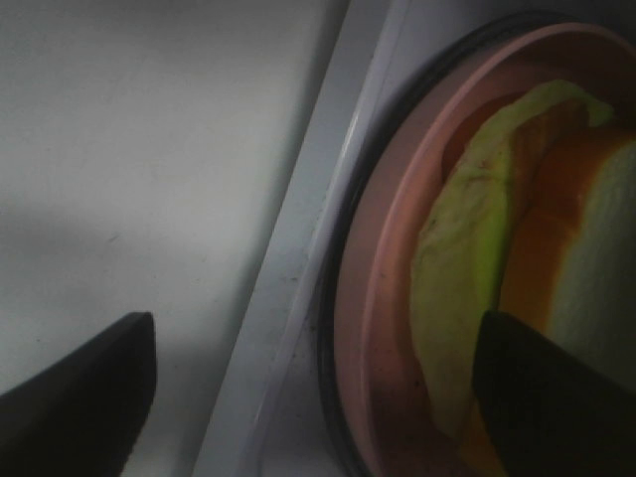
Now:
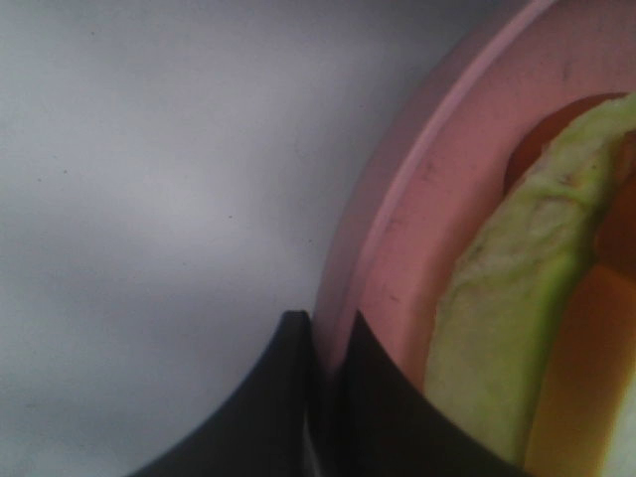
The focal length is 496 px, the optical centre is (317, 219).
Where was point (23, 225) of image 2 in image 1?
out of view
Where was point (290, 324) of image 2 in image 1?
on the gripper
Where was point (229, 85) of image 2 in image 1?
out of view
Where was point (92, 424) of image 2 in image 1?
out of view
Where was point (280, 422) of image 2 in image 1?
on the gripper
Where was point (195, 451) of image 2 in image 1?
on the gripper
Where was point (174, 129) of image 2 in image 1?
out of view
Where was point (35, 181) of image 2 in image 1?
out of view
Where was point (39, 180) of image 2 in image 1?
out of view
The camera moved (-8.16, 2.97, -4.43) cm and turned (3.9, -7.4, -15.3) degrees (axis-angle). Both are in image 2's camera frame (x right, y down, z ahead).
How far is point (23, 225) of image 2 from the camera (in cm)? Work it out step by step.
Same point in image 1: out of view, so can't triangulate
Depth ≈ 18.4 cm
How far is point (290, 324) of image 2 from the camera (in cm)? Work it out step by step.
Same point in image 1: it moves with the camera, so can't triangulate
Depth ≈ 10.7 cm
